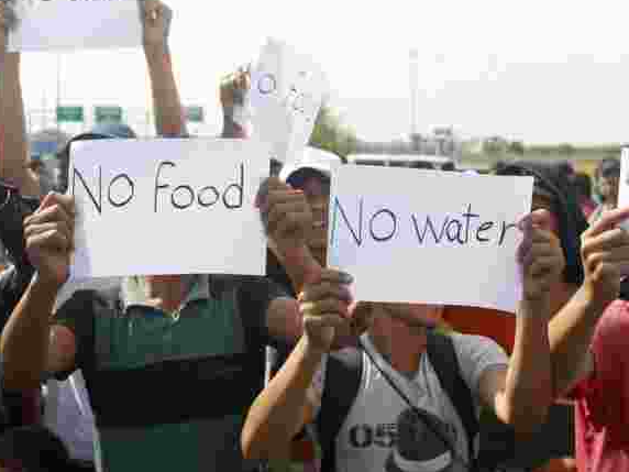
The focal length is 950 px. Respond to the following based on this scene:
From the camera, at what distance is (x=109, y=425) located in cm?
223

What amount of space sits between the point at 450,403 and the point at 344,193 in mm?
562

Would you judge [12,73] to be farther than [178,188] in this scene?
Yes

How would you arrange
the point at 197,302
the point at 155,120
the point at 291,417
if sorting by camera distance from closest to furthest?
1. the point at 291,417
2. the point at 197,302
3. the point at 155,120

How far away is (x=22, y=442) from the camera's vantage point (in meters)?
2.55

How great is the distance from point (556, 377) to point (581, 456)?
0.32 metres

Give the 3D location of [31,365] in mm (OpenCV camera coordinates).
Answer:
(-614, 281, 2057)

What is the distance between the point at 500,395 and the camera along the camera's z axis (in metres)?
2.06

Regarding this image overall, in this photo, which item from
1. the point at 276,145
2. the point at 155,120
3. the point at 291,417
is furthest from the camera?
the point at 276,145

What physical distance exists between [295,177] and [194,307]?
4.89ft

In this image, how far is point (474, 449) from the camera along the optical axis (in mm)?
2151

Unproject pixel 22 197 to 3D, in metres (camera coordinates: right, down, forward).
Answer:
(-0.86, -0.11, 2.79)

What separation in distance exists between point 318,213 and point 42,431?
139 cm

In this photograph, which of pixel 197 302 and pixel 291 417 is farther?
pixel 197 302

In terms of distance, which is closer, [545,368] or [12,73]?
[545,368]

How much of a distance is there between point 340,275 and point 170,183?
43cm

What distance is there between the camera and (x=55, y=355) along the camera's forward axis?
2.18m

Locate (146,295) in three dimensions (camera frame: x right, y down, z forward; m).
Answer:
(-0.41, 0.14, 2.32)

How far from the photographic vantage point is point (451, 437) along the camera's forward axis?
211 centimetres

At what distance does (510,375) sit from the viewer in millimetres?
1969

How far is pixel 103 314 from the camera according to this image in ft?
7.46

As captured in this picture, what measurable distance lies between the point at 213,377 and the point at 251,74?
1.56 meters

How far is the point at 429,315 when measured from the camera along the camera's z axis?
2.22 metres
